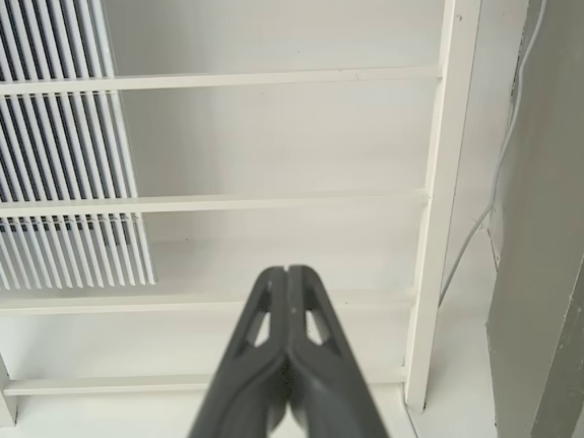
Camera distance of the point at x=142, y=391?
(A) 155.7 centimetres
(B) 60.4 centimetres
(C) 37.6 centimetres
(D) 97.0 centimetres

D

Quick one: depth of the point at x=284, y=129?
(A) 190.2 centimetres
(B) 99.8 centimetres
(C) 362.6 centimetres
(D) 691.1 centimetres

B

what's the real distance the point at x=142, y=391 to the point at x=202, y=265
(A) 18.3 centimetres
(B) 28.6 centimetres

B

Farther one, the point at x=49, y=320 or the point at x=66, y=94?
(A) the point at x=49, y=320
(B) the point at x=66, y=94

A

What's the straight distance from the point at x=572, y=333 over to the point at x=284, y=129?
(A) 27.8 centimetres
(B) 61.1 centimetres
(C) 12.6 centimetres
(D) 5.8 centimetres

B

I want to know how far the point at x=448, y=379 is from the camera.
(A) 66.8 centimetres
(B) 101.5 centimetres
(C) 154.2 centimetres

B

